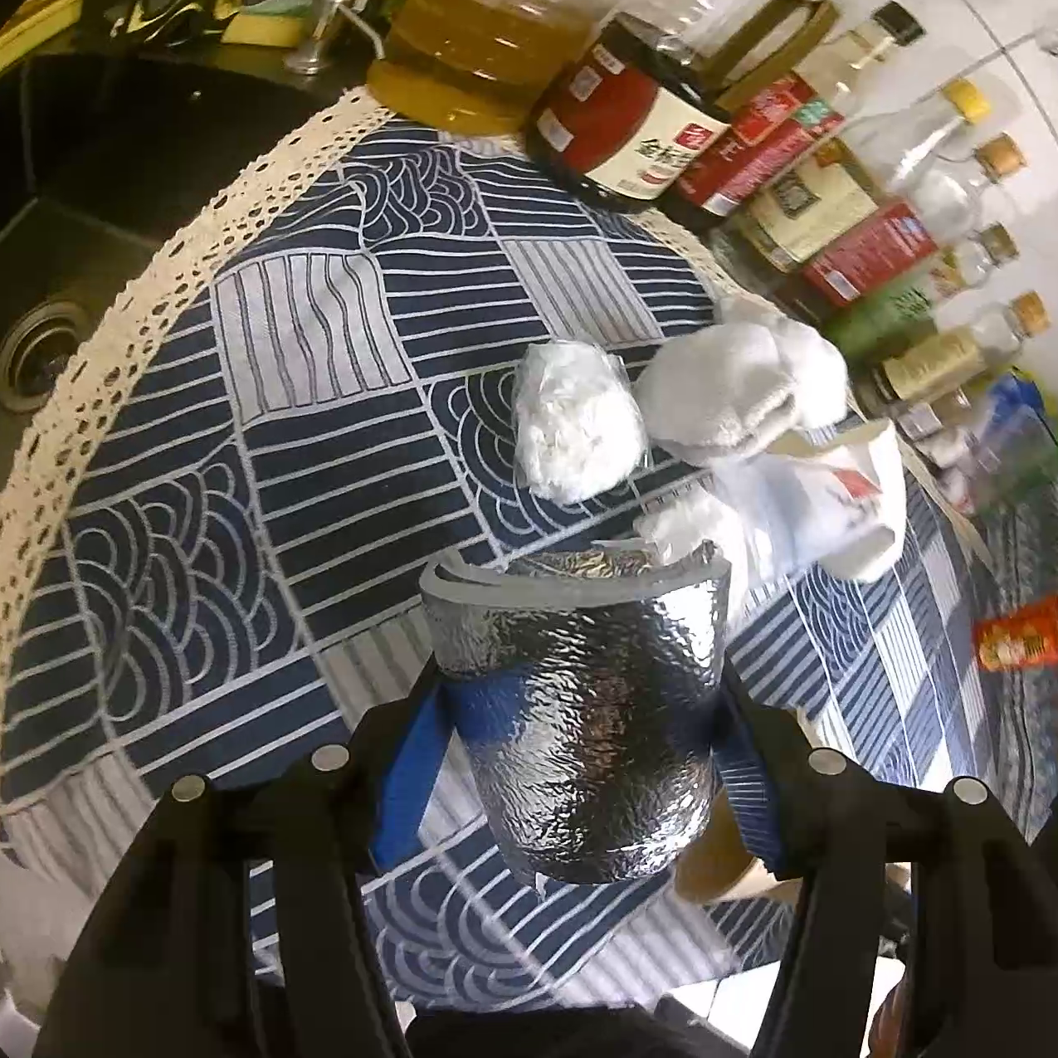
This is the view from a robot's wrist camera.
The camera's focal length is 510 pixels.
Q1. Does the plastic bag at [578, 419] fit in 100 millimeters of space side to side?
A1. Yes

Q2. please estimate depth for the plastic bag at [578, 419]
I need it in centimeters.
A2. Close to 16.8 centimeters.

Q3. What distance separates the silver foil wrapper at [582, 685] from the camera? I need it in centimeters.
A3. I'd estimate 7.9 centimeters.

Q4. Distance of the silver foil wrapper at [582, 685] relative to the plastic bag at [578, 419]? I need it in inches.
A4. Somewhere around 4.3 inches.

